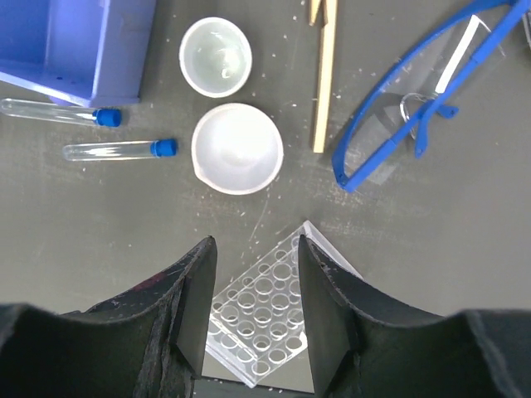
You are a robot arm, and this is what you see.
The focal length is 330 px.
Euclidean distance to the blue tray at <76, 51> from fingertips (cm) = 20.2
sideways offset of the blue cap at <109, 118> from fingertips (cm; positive means right) = -11.0
